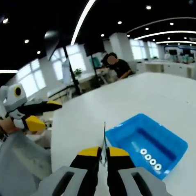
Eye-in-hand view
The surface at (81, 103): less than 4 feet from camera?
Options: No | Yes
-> Yes
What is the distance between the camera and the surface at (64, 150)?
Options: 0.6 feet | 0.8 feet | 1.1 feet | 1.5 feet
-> 0.8 feet
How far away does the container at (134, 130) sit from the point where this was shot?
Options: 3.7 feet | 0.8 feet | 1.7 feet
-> 0.8 feet
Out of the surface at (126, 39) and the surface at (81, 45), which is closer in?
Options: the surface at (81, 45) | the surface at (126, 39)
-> the surface at (126, 39)
